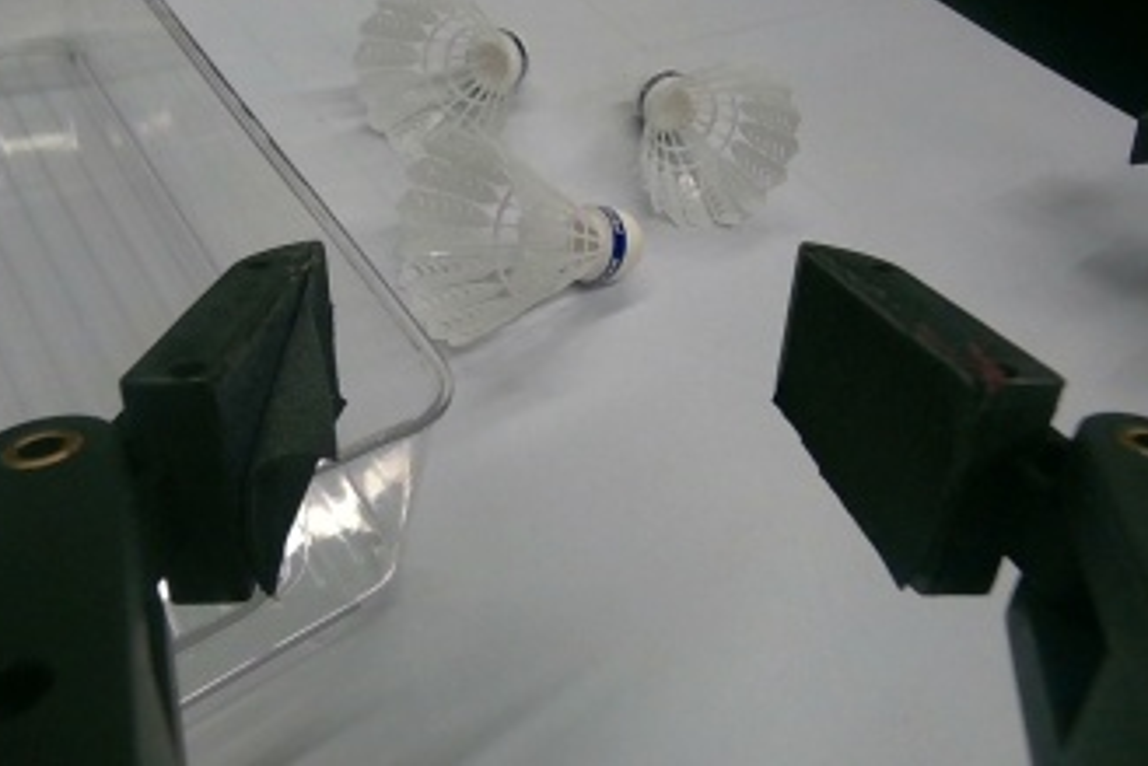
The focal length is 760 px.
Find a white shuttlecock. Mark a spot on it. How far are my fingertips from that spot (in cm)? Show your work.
Where the fingertips would meet: at (556, 314), depth ≈ 10.8 cm
White shuttlecock: at (719, 117), depth ≈ 30.3 cm
Ahead = object depth - fingertip depth = 30.3 - 10.8 = 19.5 cm
Right of the fingertips ≈ 7.4 cm
Down from the fingertips ≈ -8.8 cm
Total distance = √(ahead² + right² + down²) = √(19.5² + 7.4² + (-8.8)²) = 22.6 cm
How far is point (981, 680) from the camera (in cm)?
20.2
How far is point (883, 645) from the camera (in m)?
0.202
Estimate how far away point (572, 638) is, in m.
0.184
